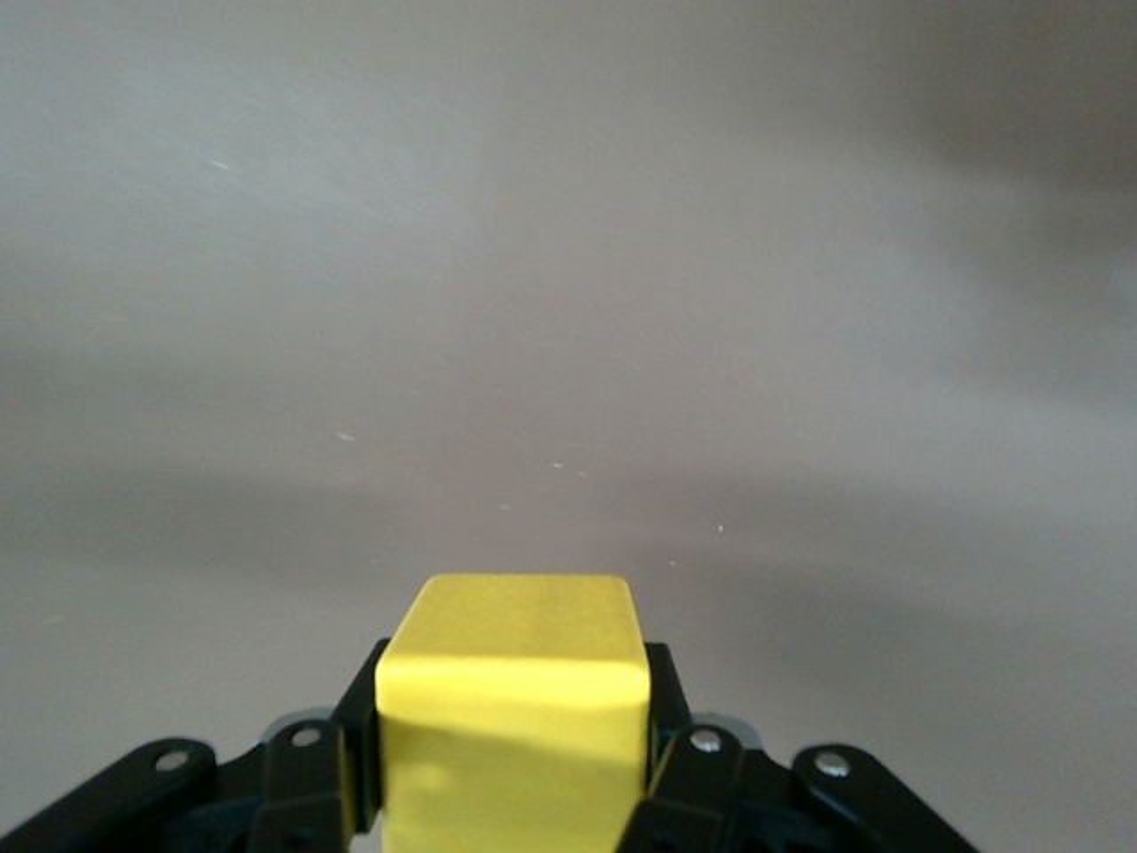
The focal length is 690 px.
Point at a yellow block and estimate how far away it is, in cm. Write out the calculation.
Pixel: (516, 679)
Opposite edges: (381, 713), (647, 713)
Apparent size = 647 - 381 = 266 px
Physical size: about 4.9 cm
Distance from the camera = focal length * physical size / apparent size = 690 * 4.9 / 266 = 12.7 cm
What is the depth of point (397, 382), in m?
0.348
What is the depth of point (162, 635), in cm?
37.4
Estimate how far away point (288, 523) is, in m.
0.362
